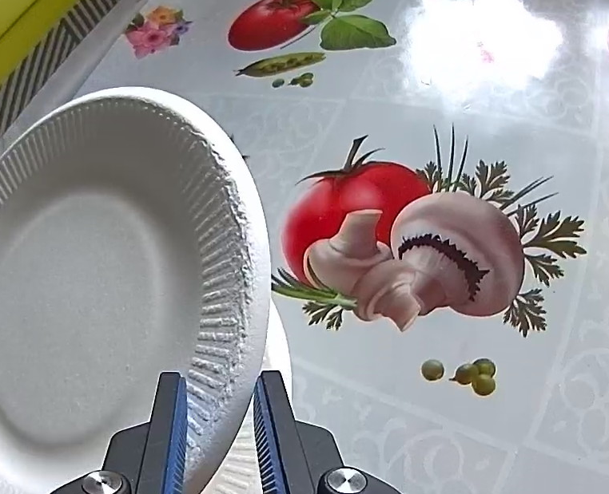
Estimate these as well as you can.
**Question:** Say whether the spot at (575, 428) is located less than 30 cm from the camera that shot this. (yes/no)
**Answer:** yes

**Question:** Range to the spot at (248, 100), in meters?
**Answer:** 0.267 m

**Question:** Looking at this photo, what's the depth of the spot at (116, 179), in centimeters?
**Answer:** 16.2 cm

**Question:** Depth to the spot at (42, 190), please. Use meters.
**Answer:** 0.172 m

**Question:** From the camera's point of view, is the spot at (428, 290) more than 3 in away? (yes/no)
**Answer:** yes

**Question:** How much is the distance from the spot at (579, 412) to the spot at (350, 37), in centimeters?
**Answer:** 22.3 cm

